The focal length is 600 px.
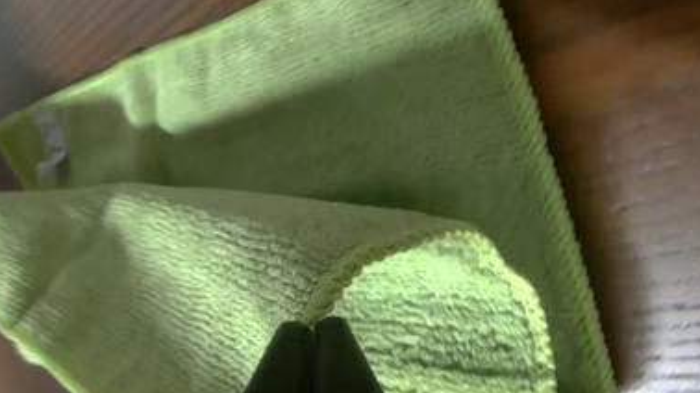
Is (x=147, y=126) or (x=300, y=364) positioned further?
(x=147, y=126)

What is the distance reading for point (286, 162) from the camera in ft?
0.661

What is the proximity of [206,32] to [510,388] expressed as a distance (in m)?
0.151

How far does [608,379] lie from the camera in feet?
0.492

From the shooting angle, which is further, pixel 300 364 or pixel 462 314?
pixel 462 314

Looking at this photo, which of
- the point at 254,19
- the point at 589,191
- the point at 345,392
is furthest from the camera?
the point at 254,19

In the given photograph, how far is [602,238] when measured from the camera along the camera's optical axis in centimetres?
14.4

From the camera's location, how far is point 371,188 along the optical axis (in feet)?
0.592

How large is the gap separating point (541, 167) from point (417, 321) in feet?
0.161

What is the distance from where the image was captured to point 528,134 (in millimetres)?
147

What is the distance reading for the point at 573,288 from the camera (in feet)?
0.491

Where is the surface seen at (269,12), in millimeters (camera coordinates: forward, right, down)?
(189, -26, -60)

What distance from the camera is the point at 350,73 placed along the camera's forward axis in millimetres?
176

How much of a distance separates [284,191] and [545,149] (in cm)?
9.1

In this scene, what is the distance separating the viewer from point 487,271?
0.455 ft

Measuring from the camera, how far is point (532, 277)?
155mm

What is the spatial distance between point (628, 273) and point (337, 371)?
0.301 feet

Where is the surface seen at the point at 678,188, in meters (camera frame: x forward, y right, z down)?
(0.131, 0.069, -0.002)

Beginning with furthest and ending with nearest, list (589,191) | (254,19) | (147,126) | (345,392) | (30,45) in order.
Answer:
(30,45), (147,126), (254,19), (589,191), (345,392)

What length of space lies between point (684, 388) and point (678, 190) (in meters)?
0.045

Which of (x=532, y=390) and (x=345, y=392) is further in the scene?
(x=532, y=390)

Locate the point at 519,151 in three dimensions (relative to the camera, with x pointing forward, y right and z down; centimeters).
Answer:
(15.0, 4.1, -1.1)
